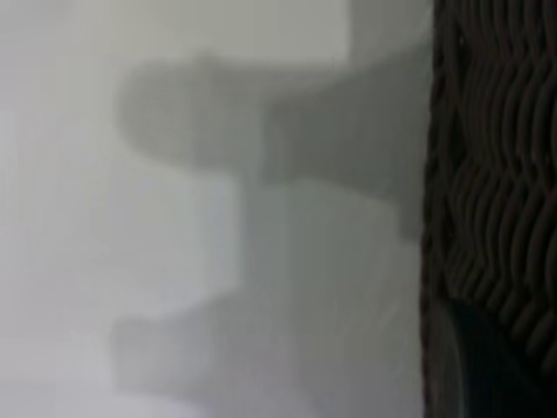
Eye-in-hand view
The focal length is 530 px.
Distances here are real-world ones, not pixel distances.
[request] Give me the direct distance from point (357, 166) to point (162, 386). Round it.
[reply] ~4 inches
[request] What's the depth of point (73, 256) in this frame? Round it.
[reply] ~7 inches
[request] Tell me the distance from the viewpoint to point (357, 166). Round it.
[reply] ~7 inches
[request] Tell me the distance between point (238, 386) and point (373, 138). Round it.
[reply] ~4 inches
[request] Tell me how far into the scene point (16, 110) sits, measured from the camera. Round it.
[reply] ~6 inches
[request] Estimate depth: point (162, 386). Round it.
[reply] ~7 inches
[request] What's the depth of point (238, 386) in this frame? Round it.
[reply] ~7 inches
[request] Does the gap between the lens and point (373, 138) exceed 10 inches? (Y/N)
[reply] N
